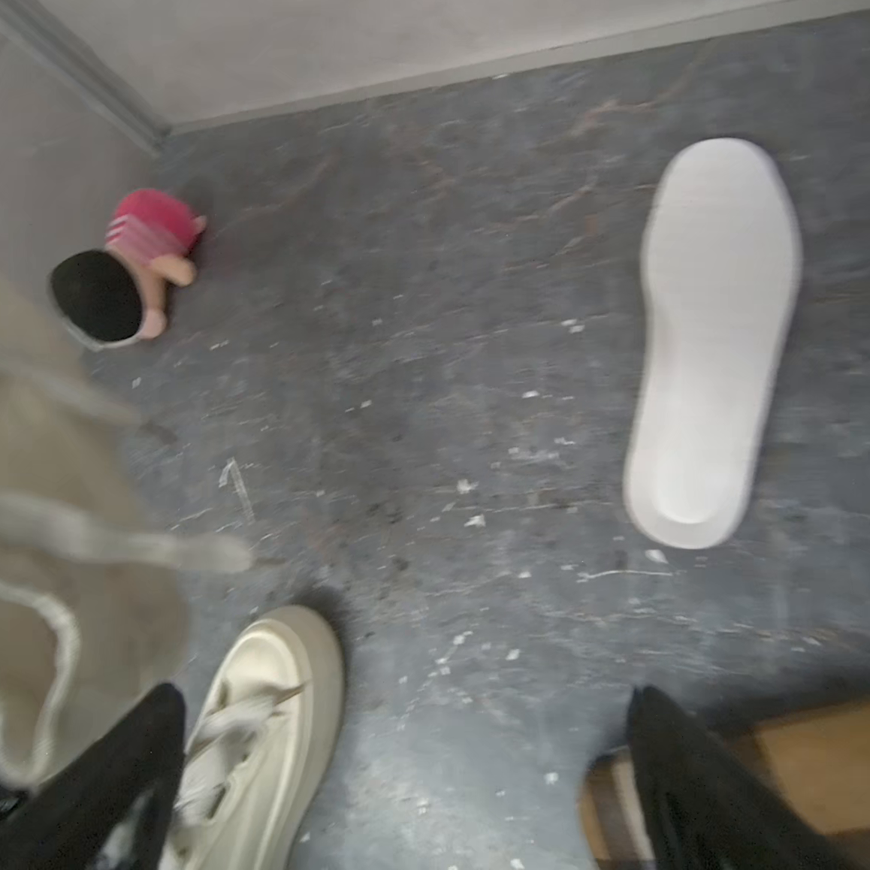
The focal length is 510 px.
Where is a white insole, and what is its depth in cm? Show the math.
Pixel: (723, 242)
Opposite edges: (699, 548), (730, 139)
Size in the image = sqrt((730 - 699)**2 + (548 - 139)**2) = 410 px
Real size ~ 24.1 cm
Depth = focal length * real size / size in the image = 510 * 24.1 / 410 = 30.0 cm
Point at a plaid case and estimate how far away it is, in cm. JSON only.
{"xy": [869, 768], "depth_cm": 20.7}
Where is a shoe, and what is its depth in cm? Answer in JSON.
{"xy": [263, 740], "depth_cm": 31.8}
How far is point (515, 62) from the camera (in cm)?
43.8
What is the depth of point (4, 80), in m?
0.627
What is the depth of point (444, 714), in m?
0.323
